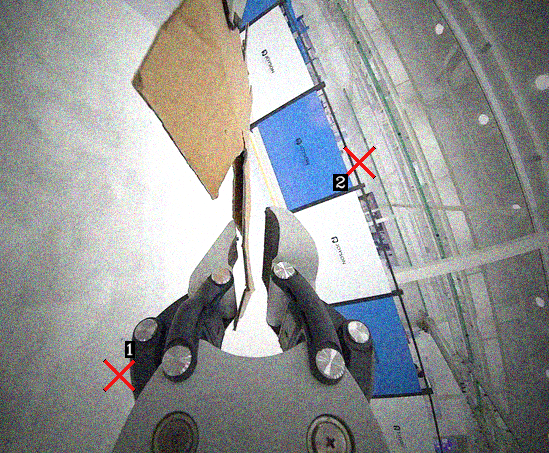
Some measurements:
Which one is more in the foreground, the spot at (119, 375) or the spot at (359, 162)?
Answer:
the spot at (119, 375)
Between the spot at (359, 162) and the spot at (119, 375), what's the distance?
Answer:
495 centimetres
